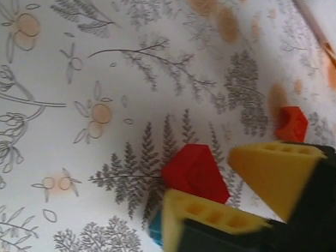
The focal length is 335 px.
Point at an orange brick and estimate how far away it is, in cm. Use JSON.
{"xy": [291, 123], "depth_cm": 33.2}
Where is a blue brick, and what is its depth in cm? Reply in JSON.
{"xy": [155, 231], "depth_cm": 21.4}
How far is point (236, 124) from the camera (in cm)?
28.8
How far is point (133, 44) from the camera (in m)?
0.204
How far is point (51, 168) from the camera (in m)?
0.169
